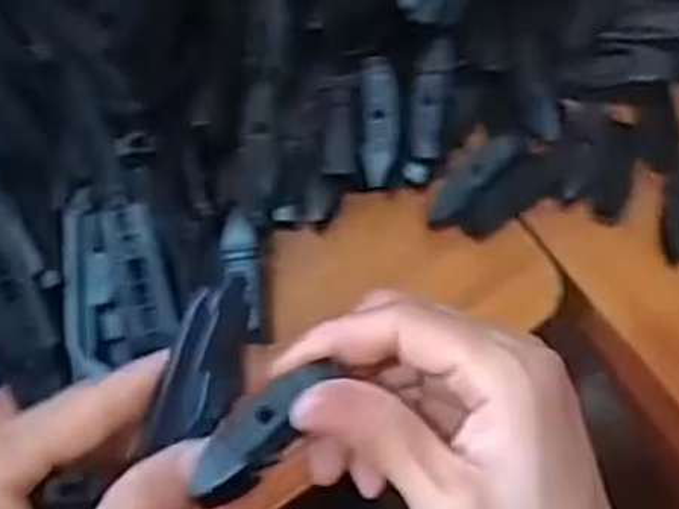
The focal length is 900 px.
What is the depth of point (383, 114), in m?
0.353
